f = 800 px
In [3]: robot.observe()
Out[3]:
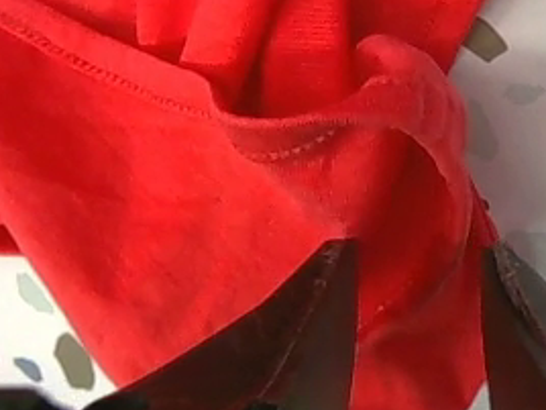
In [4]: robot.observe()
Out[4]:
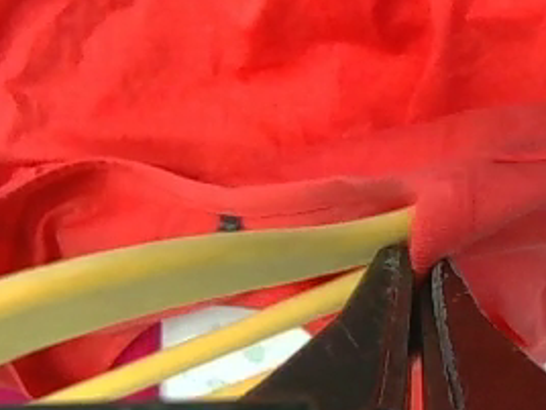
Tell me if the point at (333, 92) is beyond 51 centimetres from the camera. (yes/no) No.
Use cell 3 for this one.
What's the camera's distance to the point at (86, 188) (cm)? Looks like 18.4 centimetres.
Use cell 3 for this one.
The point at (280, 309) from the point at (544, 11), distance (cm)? Roughly 9.4 centimetres.
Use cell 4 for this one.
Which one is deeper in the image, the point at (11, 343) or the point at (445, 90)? The point at (445, 90), by depth.
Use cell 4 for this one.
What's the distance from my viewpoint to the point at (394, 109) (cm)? That's 33.4 centimetres.
